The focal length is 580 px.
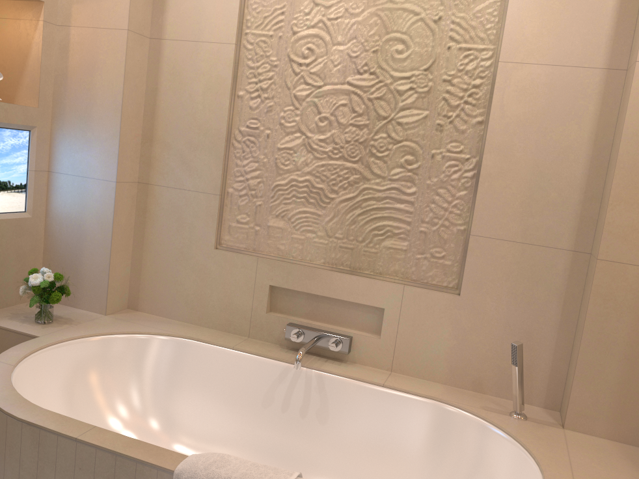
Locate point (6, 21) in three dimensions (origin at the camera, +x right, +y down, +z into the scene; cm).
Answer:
(-137, -95, 252)

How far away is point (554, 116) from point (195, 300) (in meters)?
1.66

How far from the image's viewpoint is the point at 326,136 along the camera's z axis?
2359 mm

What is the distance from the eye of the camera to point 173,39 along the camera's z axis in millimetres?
2516

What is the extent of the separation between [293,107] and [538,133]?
0.96 metres

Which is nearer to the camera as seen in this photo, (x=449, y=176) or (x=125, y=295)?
(x=449, y=176)

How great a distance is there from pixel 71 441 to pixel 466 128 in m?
1.68

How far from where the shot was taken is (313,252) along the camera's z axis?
242cm

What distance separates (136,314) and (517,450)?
172 centimetres

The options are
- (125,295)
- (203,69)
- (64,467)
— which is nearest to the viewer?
(64,467)

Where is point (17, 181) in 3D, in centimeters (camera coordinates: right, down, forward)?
(-130, -25, 248)

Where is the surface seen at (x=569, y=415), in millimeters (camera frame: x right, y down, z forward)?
(862, 606, 1990)

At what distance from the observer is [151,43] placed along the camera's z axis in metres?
2.55

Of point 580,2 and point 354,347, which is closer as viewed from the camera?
point 580,2

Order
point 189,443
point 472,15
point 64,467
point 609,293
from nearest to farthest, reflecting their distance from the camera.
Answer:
point 64,467 < point 609,293 < point 472,15 < point 189,443

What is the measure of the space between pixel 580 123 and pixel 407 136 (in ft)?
2.02

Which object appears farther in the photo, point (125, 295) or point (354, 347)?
point (125, 295)

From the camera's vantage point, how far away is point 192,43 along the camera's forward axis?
249cm

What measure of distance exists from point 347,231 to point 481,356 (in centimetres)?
72

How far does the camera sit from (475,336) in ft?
7.26

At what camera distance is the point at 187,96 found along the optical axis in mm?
2518

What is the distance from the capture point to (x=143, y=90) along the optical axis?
8.44 ft

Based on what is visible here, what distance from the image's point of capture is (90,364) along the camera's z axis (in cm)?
231
